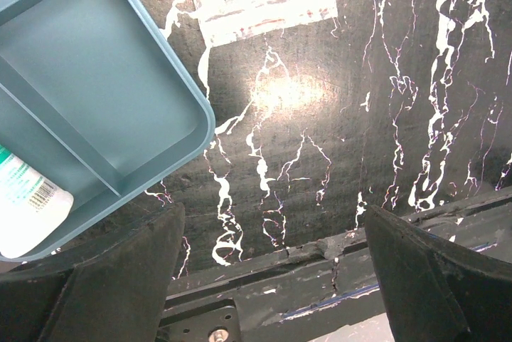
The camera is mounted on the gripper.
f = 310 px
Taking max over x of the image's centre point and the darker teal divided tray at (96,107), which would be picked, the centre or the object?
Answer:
the centre
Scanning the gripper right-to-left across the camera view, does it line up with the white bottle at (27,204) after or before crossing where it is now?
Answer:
after
